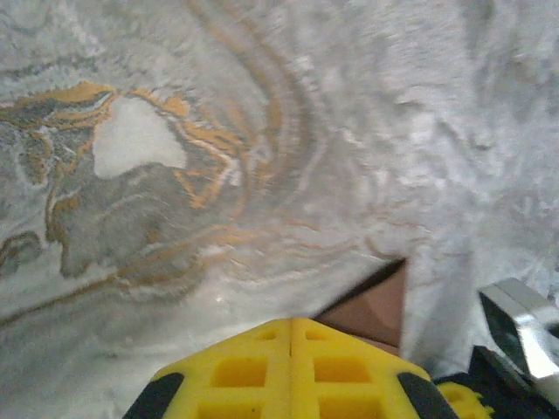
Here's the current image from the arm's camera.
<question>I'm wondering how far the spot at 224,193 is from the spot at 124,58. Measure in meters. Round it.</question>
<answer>0.04 m</answer>
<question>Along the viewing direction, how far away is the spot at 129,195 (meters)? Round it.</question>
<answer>0.08 m</answer>
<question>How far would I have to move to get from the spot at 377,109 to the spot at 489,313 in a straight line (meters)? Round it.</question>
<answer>0.15 m</answer>
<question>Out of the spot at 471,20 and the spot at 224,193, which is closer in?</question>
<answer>The spot at 224,193</answer>
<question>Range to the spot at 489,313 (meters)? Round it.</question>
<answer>0.21 m</answer>
